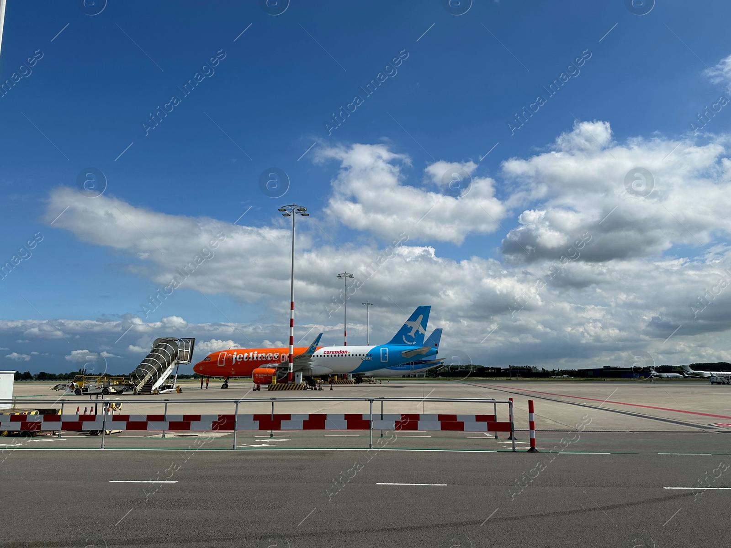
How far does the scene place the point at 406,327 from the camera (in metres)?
62.1

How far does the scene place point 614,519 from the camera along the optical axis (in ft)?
21.6

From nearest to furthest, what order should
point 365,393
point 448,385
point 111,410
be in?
point 111,410, point 365,393, point 448,385

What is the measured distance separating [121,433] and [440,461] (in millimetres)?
11661

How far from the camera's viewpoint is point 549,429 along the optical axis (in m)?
16.9

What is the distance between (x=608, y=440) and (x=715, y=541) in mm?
9171

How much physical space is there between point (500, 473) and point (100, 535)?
6.99m

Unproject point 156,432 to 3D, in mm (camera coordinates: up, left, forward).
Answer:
(-5499, 7261, 17062)

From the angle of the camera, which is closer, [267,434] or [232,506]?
[232,506]

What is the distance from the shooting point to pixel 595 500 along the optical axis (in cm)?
757

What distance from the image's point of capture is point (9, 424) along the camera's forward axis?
13.6 meters

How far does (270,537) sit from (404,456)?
20.5ft

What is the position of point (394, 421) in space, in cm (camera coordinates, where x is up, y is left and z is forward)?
(-389, -77, 1298)

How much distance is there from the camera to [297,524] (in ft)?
20.9

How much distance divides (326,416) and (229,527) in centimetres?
704

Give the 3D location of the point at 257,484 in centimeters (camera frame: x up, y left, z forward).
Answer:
(-374, 191, 870)

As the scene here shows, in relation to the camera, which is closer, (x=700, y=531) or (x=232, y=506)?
(x=700, y=531)

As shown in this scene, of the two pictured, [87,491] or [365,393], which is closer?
[87,491]

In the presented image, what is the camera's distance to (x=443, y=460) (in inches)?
438

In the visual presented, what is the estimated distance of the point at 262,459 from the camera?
37.3 ft

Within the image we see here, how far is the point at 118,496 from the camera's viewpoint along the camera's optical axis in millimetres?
7855

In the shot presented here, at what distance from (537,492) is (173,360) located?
46.6m

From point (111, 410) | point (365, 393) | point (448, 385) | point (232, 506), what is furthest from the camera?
point (448, 385)
